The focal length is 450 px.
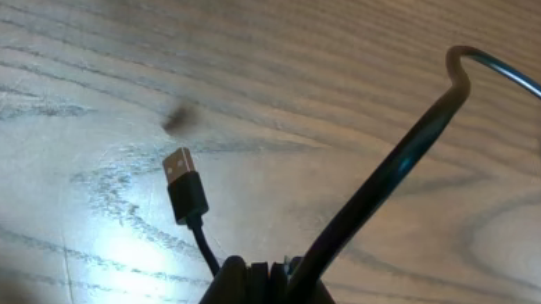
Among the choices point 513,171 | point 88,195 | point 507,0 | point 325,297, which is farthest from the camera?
point 513,171

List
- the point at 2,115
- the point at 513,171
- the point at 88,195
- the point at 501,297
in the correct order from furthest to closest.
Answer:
the point at 501,297
the point at 513,171
the point at 88,195
the point at 2,115

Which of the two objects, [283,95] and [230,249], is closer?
[283,95]

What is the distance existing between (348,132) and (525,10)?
4.40 inches

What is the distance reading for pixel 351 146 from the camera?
22.9 cm

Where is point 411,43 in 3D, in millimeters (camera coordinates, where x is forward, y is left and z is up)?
(215, -68, 52)

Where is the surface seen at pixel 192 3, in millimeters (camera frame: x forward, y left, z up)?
(178, 32, 60)

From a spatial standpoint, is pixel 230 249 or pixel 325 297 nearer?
pixel 325 297

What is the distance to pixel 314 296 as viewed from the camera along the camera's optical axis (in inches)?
2.99

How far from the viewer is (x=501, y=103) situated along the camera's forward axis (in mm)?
247

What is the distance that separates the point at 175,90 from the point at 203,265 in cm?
9.3

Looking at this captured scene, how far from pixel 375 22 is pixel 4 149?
0.168 meters

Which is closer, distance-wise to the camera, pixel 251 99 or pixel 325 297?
pixel 325 297

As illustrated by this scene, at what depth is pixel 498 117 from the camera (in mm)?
250

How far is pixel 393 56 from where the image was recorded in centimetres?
21.5

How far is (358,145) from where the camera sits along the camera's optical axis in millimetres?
230

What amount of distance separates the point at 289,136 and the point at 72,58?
100 millimetres

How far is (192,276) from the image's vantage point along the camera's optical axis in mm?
232

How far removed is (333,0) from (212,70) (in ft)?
0.201

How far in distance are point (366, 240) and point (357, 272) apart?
0.022 meters

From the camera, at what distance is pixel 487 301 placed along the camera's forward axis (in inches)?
12.28

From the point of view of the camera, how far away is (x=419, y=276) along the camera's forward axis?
28.2 centimetres

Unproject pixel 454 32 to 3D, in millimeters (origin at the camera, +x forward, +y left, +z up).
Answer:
(220, -91, 59)
